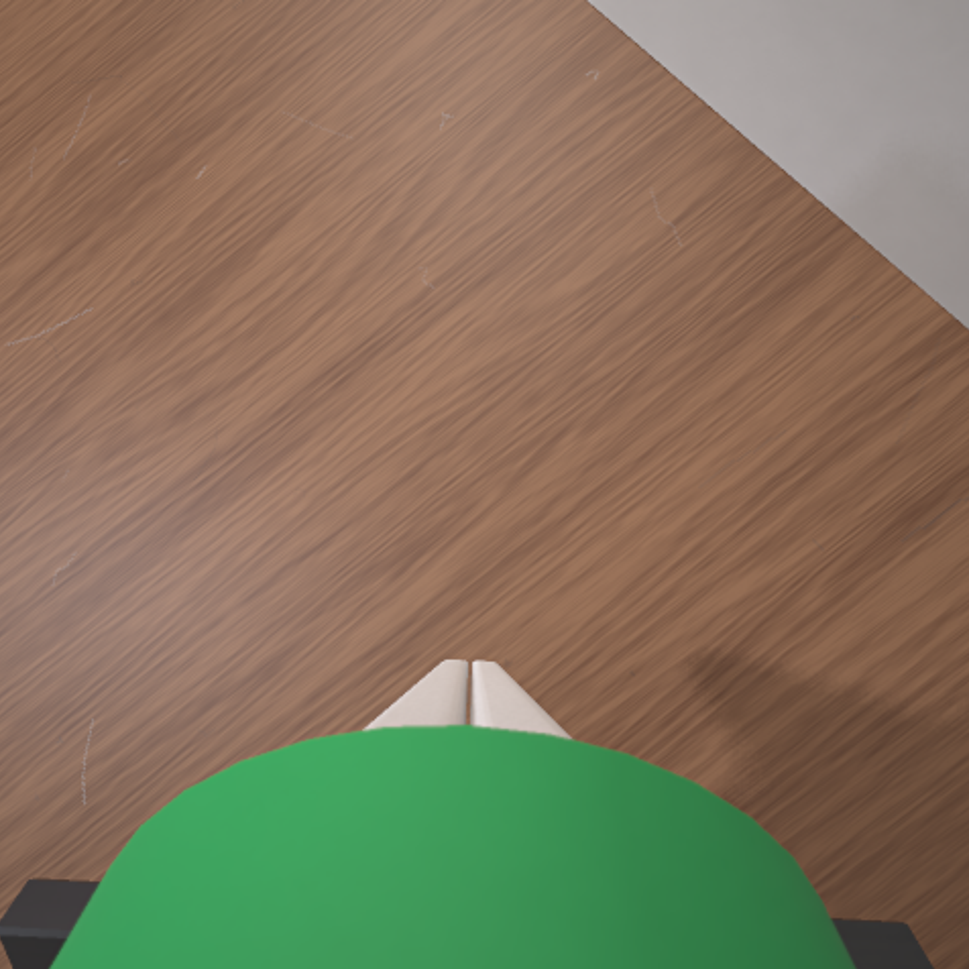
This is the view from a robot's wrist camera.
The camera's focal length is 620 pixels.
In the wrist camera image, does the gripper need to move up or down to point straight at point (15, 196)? Up.
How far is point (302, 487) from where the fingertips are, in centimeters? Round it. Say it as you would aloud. Nine centimetres.
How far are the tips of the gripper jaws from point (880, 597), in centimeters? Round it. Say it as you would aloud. Ten centimetres.
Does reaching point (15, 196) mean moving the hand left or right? Left.
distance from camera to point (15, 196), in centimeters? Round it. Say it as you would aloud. Twenty-two centimetres.
